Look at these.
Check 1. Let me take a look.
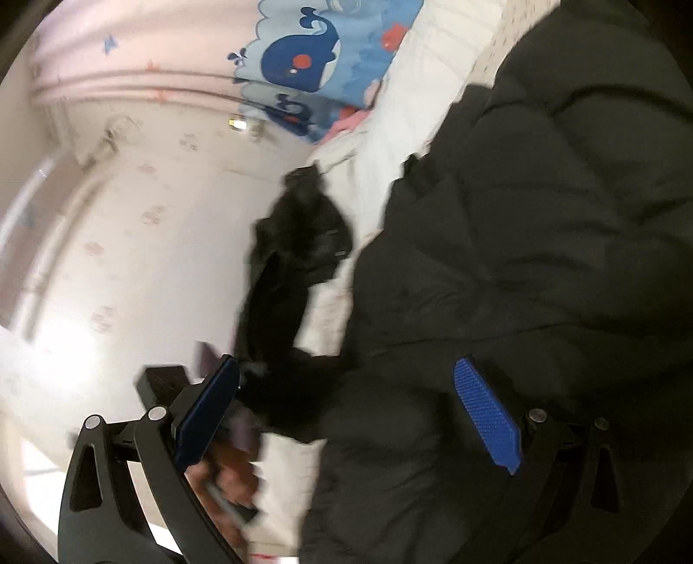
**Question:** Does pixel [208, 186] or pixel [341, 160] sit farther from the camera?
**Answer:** Pixel [208, 186].

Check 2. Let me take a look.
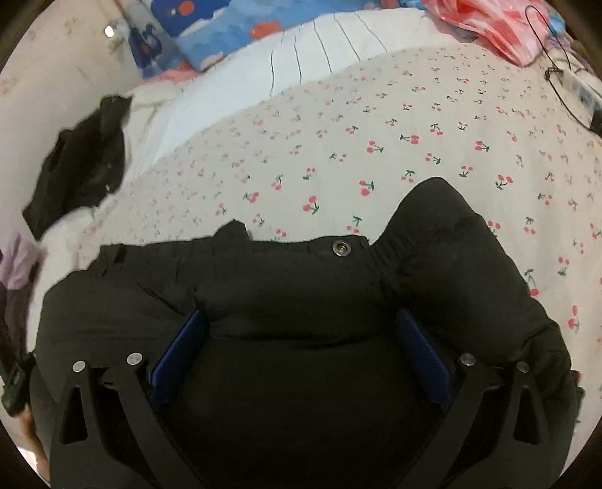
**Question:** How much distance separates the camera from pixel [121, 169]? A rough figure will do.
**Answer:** 44 cm.

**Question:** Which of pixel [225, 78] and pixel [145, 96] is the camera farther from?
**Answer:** Pixel [145, 96].

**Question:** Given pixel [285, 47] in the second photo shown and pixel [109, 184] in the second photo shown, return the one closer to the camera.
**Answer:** Pixel [285, 47] in the second photo shown.

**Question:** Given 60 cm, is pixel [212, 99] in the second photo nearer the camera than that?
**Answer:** Yes.

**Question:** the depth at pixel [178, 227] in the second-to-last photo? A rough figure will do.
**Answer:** 103 cm.

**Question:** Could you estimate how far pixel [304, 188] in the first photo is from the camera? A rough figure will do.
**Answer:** 70 cm.

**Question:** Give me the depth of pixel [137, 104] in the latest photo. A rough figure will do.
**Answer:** 48 cm.

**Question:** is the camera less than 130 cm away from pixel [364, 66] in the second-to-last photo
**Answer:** Yes.

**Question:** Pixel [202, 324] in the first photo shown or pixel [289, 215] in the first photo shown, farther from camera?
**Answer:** Pixel [202, 324] in the first photo shown.

